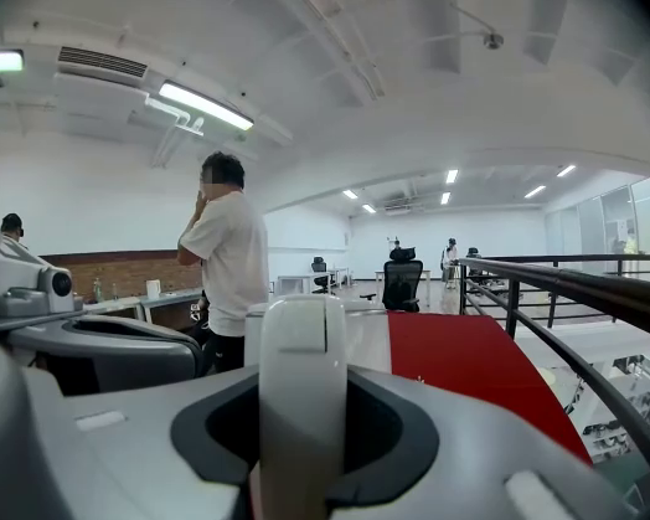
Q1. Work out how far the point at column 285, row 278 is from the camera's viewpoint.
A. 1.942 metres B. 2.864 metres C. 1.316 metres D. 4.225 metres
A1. D

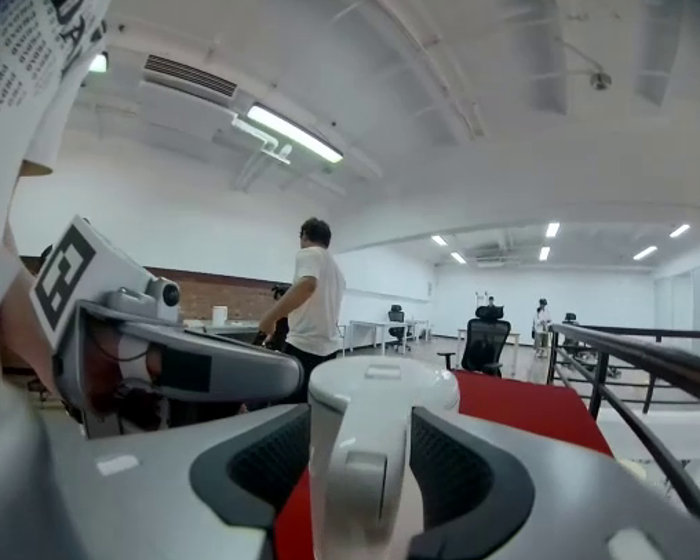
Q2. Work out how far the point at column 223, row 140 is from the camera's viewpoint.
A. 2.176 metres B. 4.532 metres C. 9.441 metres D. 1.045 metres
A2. A

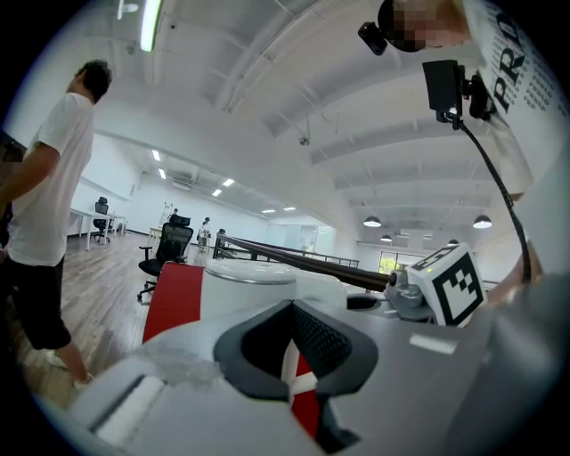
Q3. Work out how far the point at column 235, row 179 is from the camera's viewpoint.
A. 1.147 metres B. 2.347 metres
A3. B

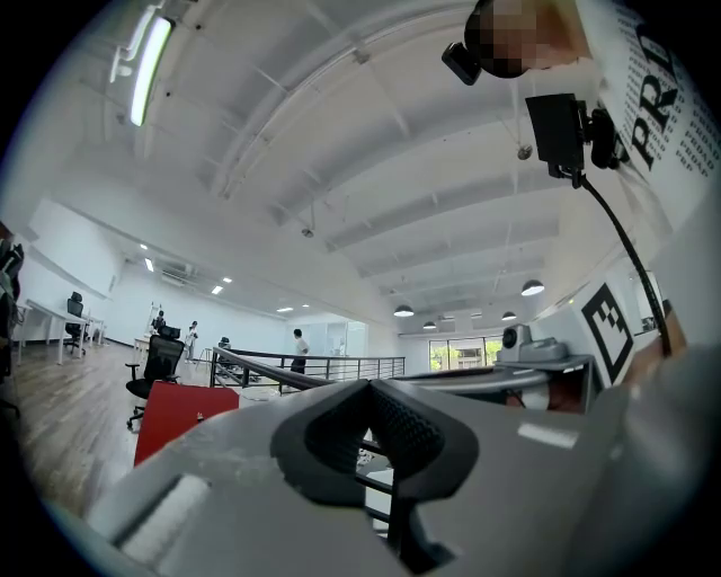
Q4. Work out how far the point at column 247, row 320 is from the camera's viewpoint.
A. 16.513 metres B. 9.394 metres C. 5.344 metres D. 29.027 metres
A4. C

